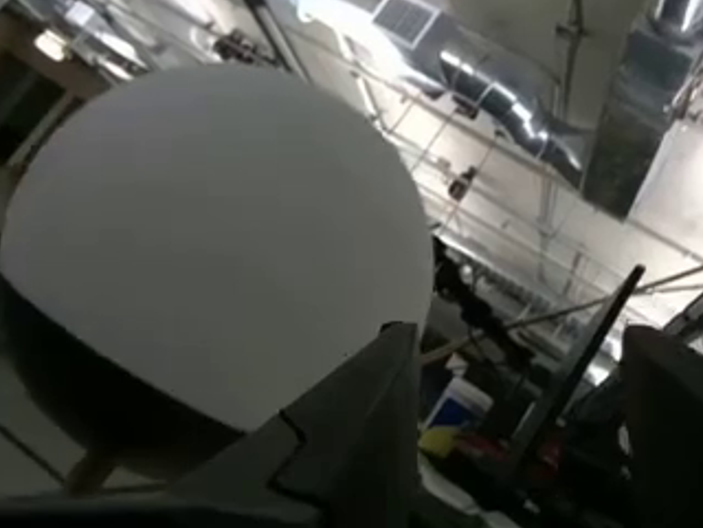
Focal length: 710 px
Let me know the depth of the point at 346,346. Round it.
33 centimetres
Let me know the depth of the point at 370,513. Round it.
7 centimetres
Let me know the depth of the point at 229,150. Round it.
33 centimetres
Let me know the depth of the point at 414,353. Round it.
9 centimetres
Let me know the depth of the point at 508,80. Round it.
330 centimetres
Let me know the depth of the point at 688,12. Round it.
206 centimetres
